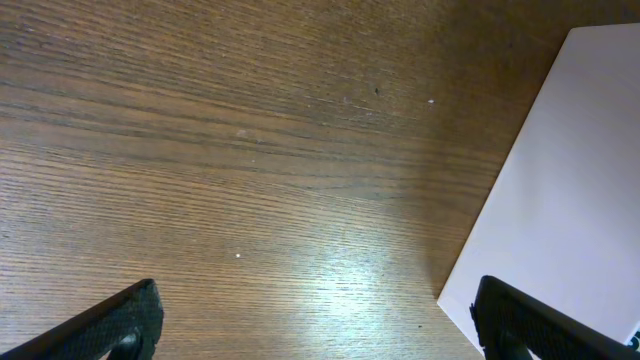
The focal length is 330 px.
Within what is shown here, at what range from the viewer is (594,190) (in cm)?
15.3

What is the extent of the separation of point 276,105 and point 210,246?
8.0 cm

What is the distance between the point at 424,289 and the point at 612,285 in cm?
10.6

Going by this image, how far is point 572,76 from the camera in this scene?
6.94 inches

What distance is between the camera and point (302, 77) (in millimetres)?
151

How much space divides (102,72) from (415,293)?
0.216 meters

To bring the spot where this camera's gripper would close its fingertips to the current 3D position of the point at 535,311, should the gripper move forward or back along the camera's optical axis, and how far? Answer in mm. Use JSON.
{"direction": "back", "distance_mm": 24}

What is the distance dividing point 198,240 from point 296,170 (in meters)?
0.061

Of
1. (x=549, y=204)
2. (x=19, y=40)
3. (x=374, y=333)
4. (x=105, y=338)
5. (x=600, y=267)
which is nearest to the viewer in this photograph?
(x=105, y=338)

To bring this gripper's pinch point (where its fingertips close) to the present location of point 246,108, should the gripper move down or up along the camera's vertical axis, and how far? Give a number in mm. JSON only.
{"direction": "up", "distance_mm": 67}

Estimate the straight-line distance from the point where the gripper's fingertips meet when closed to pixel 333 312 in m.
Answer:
0.124

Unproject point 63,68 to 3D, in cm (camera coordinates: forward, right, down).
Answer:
(12.4, -9.9, -4.3)

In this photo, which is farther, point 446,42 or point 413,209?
point 413,209

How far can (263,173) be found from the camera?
162mm

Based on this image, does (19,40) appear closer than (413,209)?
Yes

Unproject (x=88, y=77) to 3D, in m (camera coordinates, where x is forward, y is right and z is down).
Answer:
(0.127, -0.092, -0.041)

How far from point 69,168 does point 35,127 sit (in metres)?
0.019

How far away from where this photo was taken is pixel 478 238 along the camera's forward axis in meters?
0.209

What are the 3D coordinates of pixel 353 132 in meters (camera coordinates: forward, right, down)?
(0.168, 0.017, -0.025)

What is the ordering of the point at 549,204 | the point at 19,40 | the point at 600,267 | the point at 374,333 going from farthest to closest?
the point at 374,333 > the point at 549,204 > the point at 600,267 > the point at 19,40

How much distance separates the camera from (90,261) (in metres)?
0.153

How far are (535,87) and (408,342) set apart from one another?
193mm

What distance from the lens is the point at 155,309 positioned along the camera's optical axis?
93 millimetres

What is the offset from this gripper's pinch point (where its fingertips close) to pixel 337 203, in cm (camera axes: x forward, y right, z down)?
(8.5, 1.0, -2.1)

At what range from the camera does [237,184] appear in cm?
16.0

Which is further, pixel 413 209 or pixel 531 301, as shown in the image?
pixel 413 209

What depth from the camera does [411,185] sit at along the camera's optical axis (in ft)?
0.623
